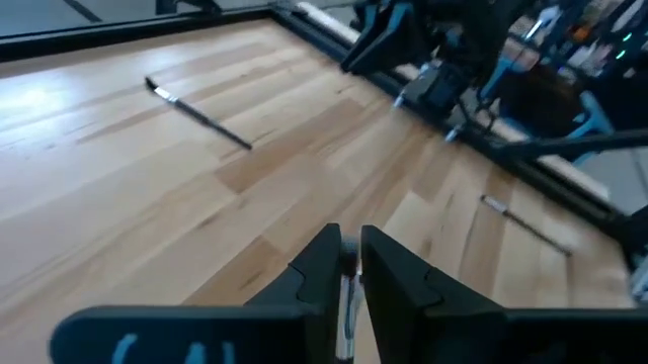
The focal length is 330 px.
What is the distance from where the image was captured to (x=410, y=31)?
0.316 m

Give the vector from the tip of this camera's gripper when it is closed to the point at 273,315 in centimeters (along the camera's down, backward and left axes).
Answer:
(-0.5, 7.5, 1.6)

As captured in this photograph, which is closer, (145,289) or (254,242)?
(145,289)

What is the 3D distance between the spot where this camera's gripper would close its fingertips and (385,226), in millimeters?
260

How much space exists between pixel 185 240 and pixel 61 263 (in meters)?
0.083

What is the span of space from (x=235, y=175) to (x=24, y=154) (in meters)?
0.175

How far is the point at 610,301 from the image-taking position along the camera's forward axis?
0.411 meters

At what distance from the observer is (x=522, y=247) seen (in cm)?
42.4

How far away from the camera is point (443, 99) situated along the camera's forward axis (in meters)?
0.542

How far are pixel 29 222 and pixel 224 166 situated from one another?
0.160 meters

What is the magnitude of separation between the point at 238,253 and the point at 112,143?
0.167m

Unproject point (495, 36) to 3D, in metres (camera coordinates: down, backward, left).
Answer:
(-0.202, -0.440, -0.229)

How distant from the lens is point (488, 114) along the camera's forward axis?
0.599m

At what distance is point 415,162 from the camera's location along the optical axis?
1.540 ft

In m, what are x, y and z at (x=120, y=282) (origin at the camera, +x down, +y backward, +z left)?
(0.070, -0.235, 0.148)

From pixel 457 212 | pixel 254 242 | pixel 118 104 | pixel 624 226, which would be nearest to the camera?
pixel 254 242

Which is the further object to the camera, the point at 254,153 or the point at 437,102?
the point at 437,102

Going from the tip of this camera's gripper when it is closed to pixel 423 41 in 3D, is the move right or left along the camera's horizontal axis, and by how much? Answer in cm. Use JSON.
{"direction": "right", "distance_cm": 8.6}

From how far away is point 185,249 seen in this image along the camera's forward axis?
0.881 feet

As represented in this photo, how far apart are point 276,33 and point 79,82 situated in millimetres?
348

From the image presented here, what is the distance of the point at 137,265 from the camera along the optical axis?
0.809ft

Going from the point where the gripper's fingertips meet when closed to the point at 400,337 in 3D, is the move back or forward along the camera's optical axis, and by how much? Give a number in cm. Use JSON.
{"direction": "back", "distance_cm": 4.0}

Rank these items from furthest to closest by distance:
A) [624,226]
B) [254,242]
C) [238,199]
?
[624,226] > [238,199] > [254,242]

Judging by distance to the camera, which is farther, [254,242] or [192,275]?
[254,242]

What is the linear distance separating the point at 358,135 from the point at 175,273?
11.91 inches

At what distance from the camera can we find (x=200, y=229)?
0.936ft

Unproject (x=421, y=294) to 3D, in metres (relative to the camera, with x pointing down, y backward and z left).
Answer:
(0.021, -0.063, -0.018)
